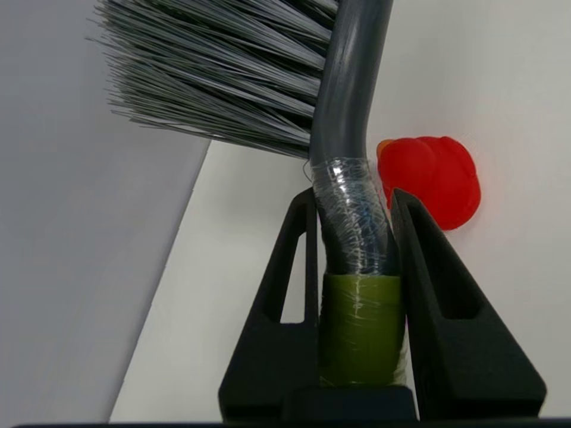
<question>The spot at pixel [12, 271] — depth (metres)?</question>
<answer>0.251 m.</answer>
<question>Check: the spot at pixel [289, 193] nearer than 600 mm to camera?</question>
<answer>Yes.</answer>
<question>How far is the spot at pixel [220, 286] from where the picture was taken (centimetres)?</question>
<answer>28.7 cm.</answer>
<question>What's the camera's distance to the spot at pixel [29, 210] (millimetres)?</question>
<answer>246 mm.</answer>
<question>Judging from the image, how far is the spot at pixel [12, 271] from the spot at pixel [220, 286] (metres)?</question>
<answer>0.125 m.</answer>
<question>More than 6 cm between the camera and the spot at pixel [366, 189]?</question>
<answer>Yes.</answer>
